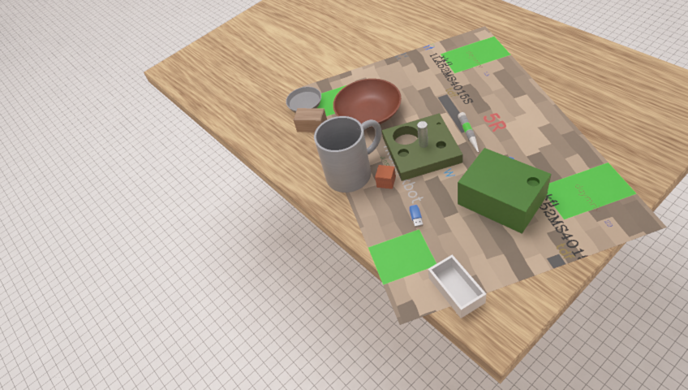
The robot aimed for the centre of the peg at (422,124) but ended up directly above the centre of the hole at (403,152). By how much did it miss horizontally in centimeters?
3.5 cm
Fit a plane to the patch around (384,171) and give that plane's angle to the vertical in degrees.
90°
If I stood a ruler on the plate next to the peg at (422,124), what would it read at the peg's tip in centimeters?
4.3 cm
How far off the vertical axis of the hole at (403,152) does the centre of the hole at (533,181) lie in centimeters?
20.2 cm
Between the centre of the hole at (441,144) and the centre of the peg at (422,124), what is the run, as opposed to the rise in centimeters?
2.7 cm
